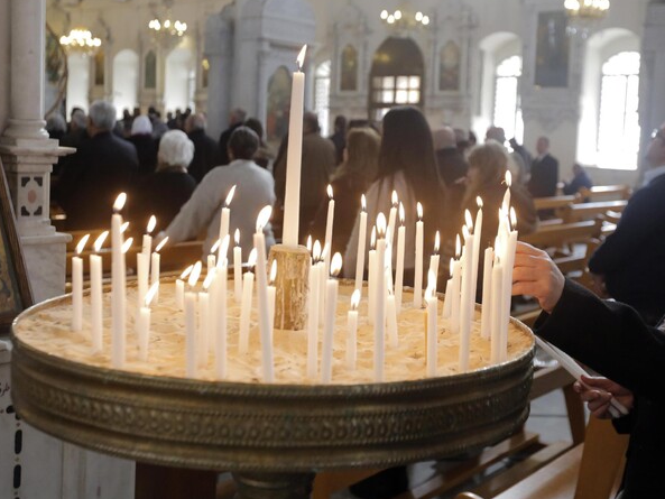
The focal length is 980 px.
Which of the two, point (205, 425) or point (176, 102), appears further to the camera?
point (176, 102)

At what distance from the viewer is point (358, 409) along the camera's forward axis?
122cm

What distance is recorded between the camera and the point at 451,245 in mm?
5641

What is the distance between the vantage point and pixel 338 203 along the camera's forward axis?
5098 millimetres

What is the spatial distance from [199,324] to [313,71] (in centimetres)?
2286

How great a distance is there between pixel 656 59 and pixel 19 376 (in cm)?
1528

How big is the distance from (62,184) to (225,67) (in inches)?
258

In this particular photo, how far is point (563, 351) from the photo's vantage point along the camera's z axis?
181 cm

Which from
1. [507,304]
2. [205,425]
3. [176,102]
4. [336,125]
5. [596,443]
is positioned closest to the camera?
[205,425]

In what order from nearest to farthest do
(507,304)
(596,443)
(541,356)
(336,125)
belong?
(507,304)
(596,443)
(541,356)
(336,125)

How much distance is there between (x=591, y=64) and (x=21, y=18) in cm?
1845

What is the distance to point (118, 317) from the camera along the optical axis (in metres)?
1.33

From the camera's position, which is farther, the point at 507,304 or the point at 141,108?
the point at 141,108

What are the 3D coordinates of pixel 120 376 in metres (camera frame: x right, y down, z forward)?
(-0.26, 0.16, 1.21)

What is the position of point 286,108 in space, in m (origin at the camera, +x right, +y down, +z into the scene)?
(-0.61, -1.87, 13.06)

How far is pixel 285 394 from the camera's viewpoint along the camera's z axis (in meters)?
1.19

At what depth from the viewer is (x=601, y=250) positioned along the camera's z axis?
4.71 m

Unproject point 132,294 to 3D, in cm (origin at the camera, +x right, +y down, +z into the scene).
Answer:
(-39, 9, 193)

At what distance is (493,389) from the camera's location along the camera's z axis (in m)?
1.33

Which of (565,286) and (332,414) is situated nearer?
(332,414)

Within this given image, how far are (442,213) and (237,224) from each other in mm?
1112

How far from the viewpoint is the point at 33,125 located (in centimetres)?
308

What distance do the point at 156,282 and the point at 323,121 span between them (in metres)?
23.2
